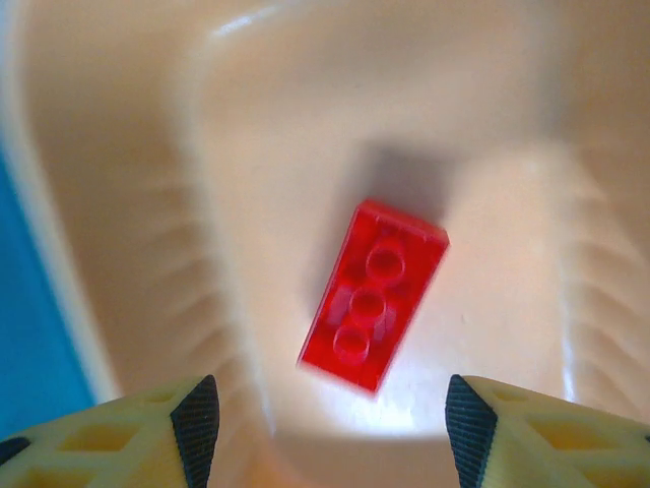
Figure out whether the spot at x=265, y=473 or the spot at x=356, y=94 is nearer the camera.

spot at x=356, y=94

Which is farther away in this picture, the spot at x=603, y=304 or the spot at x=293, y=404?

spot at x=293, y=404

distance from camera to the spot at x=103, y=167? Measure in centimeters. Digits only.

12.1

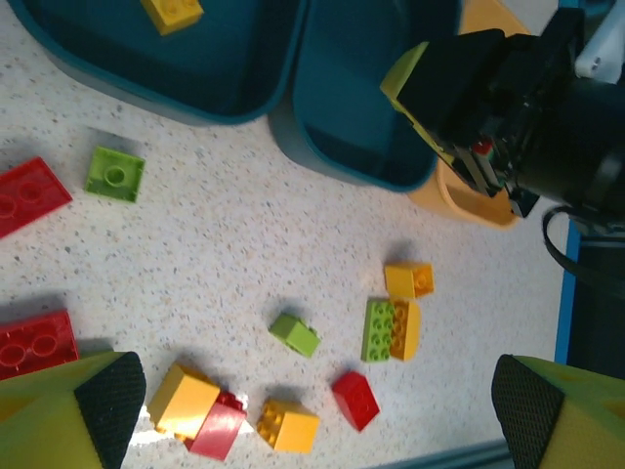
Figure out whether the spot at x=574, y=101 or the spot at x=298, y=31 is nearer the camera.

spot at x=574, y=101

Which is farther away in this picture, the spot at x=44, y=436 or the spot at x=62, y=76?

spot at x=62, y=76

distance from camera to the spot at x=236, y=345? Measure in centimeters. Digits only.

32.4

